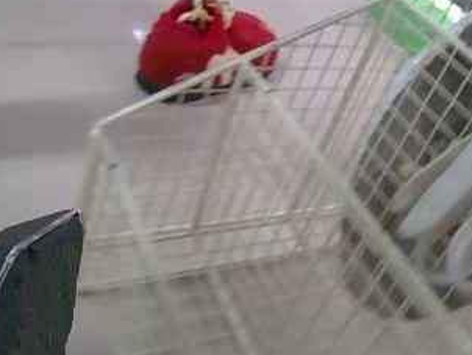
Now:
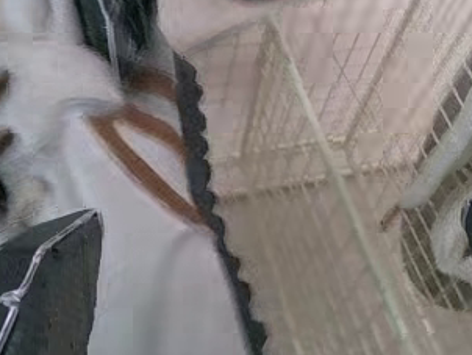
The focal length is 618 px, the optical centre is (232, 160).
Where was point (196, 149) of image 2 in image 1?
moved
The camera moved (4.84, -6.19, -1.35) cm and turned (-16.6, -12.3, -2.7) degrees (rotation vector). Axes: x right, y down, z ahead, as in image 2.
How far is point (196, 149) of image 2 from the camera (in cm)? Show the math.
Match in image 1: it moved, so can't triangulate
Estimated depth ≈ 18.1 cm
